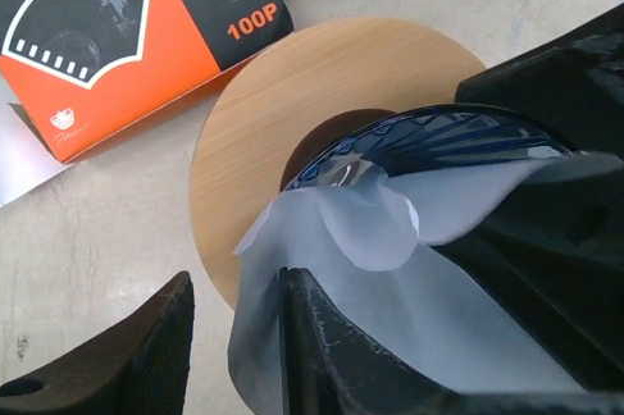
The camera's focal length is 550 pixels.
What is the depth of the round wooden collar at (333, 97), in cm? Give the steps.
Real size ≈ 10.1 cm
Endpoints: (193, 229), (413, 23)
Size in pixels = √((413 - 193)² + (229 - 23)²) = 301 px
Depth = focal length × real size / size in pixels = 550 × 10.1 / 301 = 18.5 cm
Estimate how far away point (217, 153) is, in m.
0.181
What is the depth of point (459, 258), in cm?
14.1
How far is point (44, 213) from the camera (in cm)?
31.6
